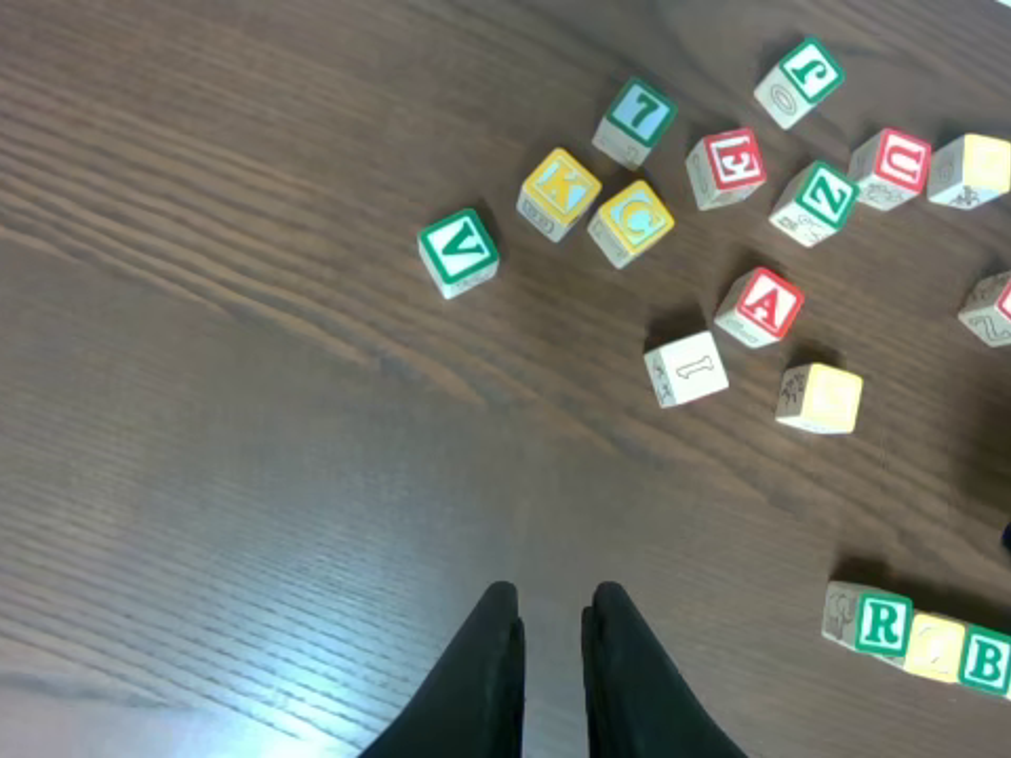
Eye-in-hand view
<question>Looking at the picture, is the cream cube at pixel column 685, row 369 down or up from the green-lettered cube at pixel column 456, row 249? Just say which.
Options: up | down</question>
<answer>down</answer>
<question>For the green-lettered cube at pixel column 456, row 249, the stationary target, which direction must the cream cube at pixel column 685, row 369 be moved horizontally in the image?
Options: right | left</question>
<answer>left</answer>
<question>Is the green-lettered cube at pixel column 456, row 249 thinner than 5 cm in width?
Options: Yes | No</question>
<answer>Yes</answer>
<question>Quick one: the cream cube at pixel column 685, row 369 wider than 5 cm?
Options: No | Yes</question>
<answer>No</answer>
